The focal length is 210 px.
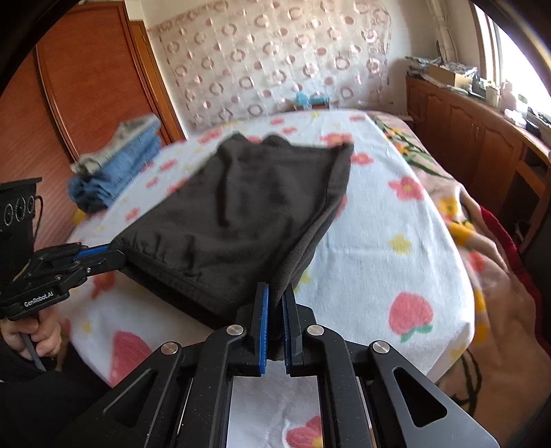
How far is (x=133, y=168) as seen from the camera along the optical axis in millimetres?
391

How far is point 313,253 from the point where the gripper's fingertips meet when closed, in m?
0.05

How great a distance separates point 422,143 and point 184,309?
88.60 inches

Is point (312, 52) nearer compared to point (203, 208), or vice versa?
point (203, 208)

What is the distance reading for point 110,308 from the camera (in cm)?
17.2

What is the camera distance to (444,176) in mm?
588

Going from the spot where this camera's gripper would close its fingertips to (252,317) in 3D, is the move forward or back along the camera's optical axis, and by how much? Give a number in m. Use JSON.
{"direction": "back", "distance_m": 0.042}

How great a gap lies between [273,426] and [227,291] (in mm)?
98

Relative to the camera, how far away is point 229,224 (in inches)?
7.70

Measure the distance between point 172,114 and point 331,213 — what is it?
2.58 meters

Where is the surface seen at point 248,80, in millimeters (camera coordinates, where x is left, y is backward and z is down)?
(265, -1788, -1579)

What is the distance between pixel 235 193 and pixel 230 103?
227.4cm

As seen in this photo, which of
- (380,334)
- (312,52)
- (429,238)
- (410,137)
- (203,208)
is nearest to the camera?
(380,334)

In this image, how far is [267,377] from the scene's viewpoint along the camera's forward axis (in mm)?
122

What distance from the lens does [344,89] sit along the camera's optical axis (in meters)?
1.74

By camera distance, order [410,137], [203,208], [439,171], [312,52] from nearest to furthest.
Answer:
[203,208] < [439,171] < [410,137] < [312,52]

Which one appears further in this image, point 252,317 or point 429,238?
point 429,238

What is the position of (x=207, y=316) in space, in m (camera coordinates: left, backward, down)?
(0.050, -0.150, 0.058)

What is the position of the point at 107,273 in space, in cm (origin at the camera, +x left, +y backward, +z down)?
(20.5, -21.1, 4.4)

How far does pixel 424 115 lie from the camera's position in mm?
1429

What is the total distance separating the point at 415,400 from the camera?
45mm

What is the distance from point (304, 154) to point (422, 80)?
2012 millimetres

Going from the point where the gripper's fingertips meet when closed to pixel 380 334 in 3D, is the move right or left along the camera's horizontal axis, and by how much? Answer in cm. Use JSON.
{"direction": "right", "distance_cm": 6.4}

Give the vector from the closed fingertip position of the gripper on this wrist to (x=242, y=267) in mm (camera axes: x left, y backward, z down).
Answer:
(25, -32, -15)

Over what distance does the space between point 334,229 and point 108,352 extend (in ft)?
0.79

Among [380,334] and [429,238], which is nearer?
[380,334]

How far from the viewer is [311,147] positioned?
0.895 ft
